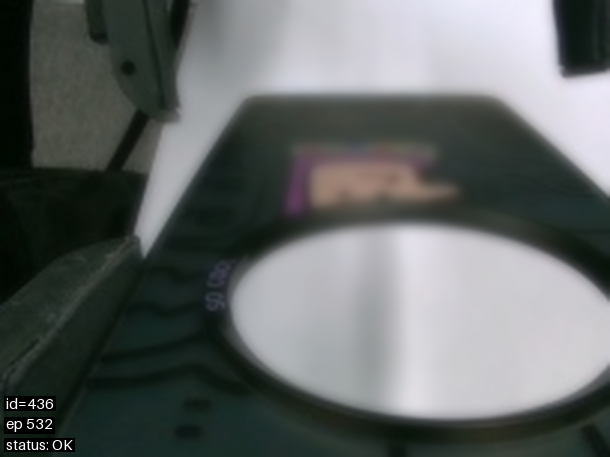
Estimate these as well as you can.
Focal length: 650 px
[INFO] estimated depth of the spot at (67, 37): 1270 mm.
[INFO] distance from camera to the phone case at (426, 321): 237 mm.
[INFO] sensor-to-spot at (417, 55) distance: 329 mm.
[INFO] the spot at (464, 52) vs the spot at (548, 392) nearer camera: The spot at (548, 392).
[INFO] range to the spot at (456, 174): 118 mm.
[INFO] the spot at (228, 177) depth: 120 mm.
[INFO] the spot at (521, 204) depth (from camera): 105 mm.
